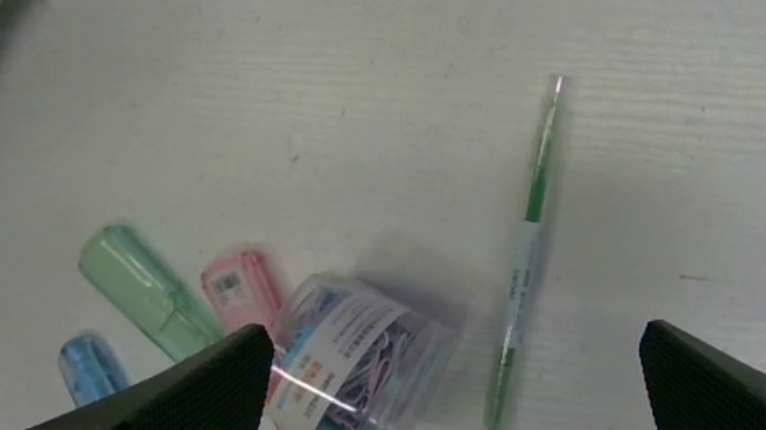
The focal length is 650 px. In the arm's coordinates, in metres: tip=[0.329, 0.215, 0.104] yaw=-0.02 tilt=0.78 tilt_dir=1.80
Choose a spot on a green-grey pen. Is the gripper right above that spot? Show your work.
Green-grey pen: at (523, 257)
Spot straight below the gripper: (518, 264)
Gap right in the image ≈ 0.002 m
Gap up in the image ≈ 0.002 m
Image right, in the arm's axes = (cos(yaw), sin(yaw)) = (cos(-0.02), sin(-0.02)) = (1.000, -0.020)
Image up, in the arm's axes = (-sin(yaw), cos(yaw)) = (0.020, 1.000)
Move = gap right * image right + gap up * image up = 0.002 * (1.000, -0.020) + 0.002 * (0.020, 1.000) = (0.002, 0.002) m
Target = tip + move = (0.329, 0.215) + (0.002, 0.002) = (0.331, 0.217) m
Length of the move = sqrt(0.002^2 + 0.002^2) = 0.003 m
Lined up (within 0.02 m)? 0.003 < 0.02, so yes
